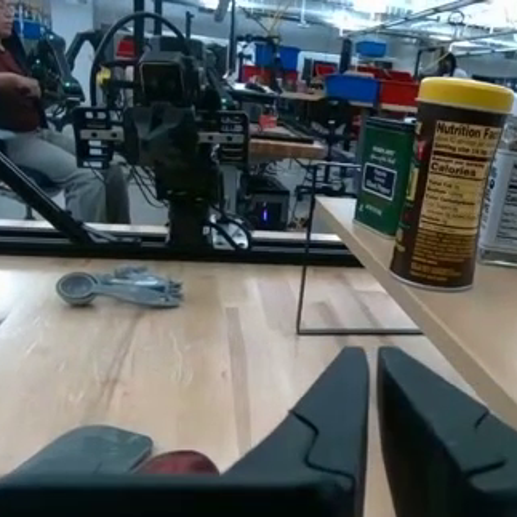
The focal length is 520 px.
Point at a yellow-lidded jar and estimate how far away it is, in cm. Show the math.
Pixel: (466, 106)
Opposite edges: (434, 287), (468, 80)
Size in the image = √((468 - 434)² + (287 - 80)²) = 210 px
Actual size ≈ 10.4 cm
Distance from the camera = focal length × actual size / size in the image = 520 × 10.4 / 210 = 25.8 cm
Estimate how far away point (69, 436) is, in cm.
35.3
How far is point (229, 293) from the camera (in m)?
0.635
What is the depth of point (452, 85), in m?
0.250
